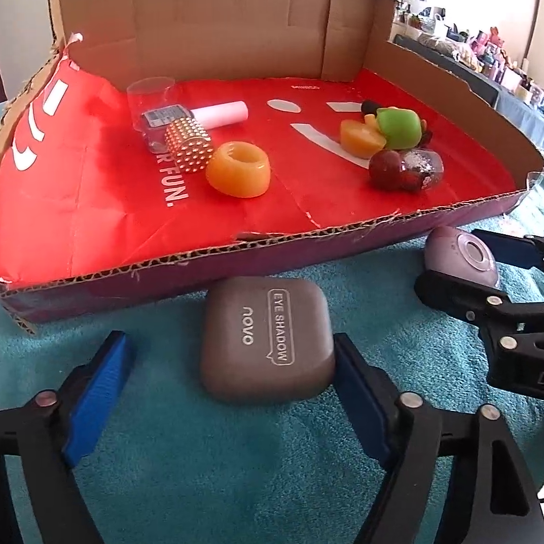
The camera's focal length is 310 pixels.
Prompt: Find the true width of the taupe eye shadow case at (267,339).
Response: 47 mm

